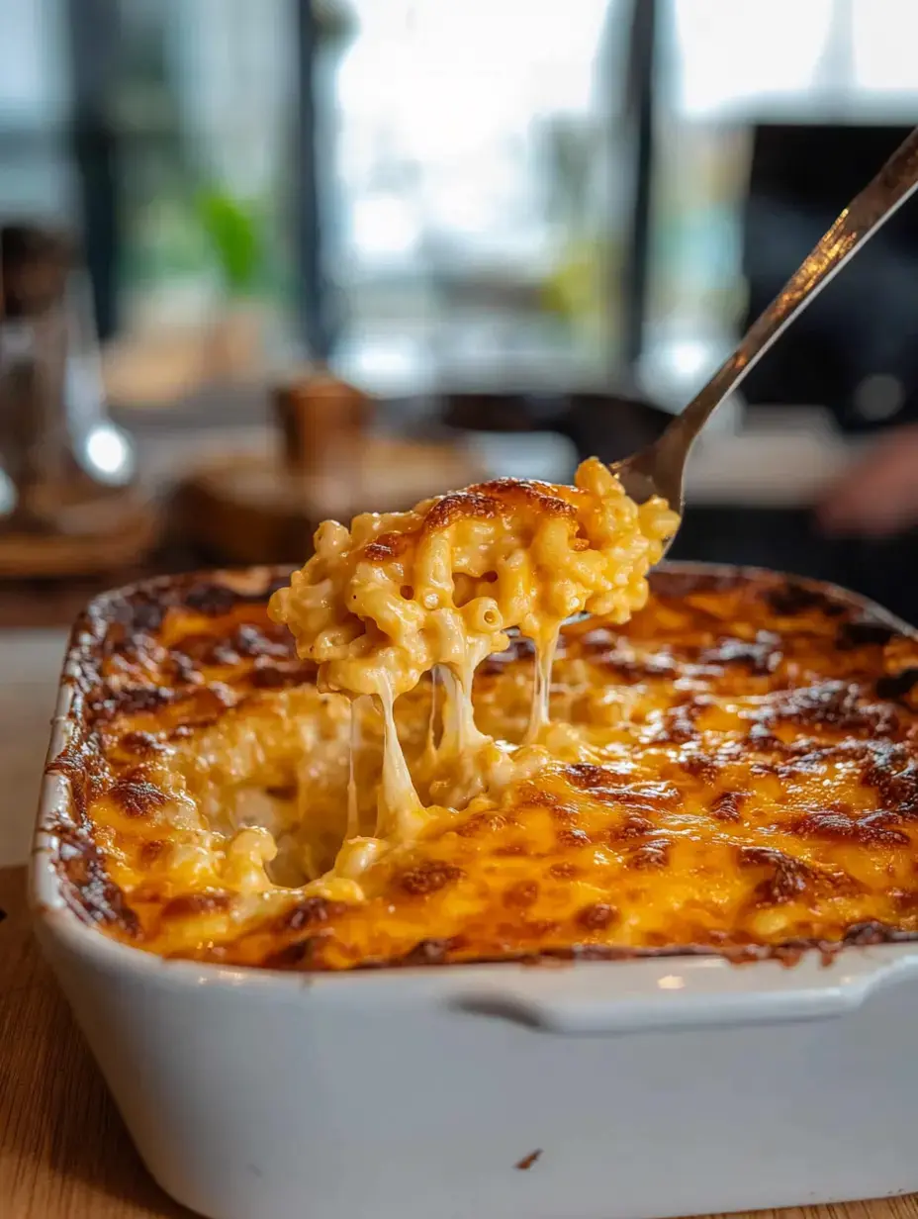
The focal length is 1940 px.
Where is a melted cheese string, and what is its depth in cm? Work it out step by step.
Pixel: (395, 778)
Edge pixels: (384, 674), (403, 840)
Size in the image = √((403 − 384)² + (840 − 674)²) = 167 px
True size ≈ 4.3 cm
Depth = focal length × true size ÷ size in the image = 1940 × 4.3 ÷ 167 = 50.0 cm
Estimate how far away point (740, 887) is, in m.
0.47
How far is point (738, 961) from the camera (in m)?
0.44
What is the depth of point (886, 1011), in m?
0.44
